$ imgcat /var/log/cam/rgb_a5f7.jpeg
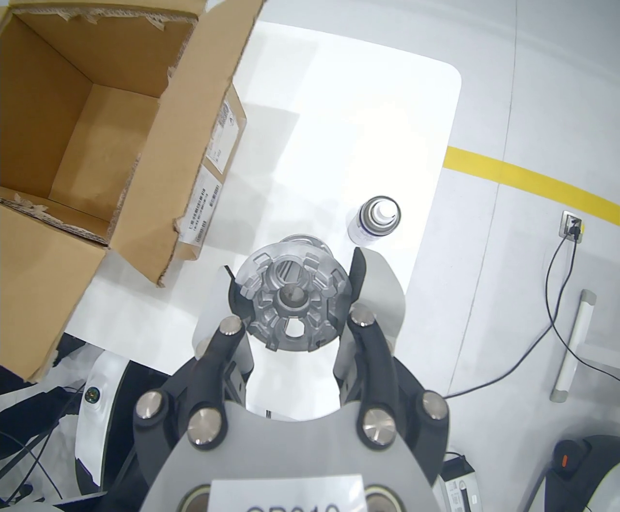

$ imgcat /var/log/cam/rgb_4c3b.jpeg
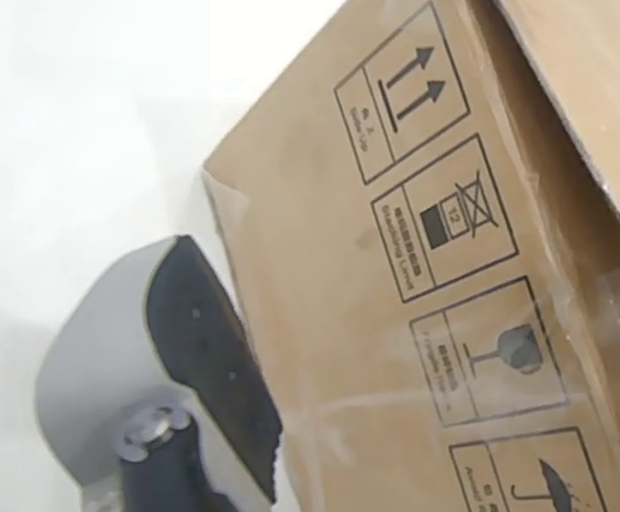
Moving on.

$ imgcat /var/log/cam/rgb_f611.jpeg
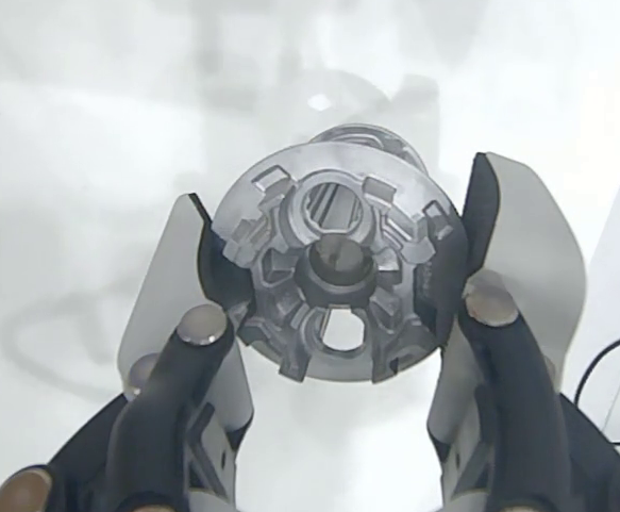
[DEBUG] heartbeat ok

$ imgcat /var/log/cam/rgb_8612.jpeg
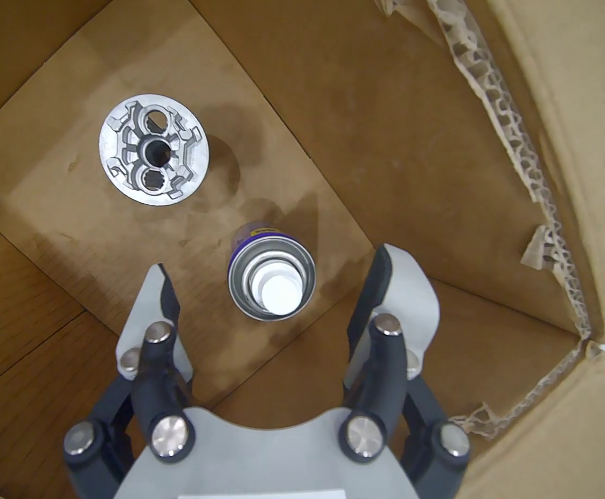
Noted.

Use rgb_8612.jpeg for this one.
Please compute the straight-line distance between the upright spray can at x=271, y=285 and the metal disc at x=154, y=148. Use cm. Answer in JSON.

{"answer_cm": 10.5}

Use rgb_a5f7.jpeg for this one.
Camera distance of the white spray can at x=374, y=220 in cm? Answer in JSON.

{"answer_cm": 24.8}

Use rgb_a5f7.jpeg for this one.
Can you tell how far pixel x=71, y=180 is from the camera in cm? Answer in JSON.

{"answer_cm": 37.4}

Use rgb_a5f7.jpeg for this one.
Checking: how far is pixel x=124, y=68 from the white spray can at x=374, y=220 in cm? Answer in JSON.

{"answer_cm": 40.2}

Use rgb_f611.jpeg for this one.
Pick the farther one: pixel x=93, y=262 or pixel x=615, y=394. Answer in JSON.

{"answer": "pixel x=615, y=394"}

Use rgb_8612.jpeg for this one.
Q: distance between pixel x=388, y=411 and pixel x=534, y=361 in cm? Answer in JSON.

{"answer_cm": 9.8}

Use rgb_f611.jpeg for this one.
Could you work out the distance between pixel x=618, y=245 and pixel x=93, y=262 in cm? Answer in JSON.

{"answer_cm": 81.0}

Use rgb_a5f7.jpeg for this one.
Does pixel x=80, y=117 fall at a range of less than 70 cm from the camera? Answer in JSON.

{"answer": true}

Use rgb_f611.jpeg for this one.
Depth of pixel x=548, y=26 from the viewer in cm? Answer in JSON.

{"answer_cm": 16.2}

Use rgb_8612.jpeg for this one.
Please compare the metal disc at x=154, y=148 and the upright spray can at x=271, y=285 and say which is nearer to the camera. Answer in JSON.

{"answer": "upright spray can"}

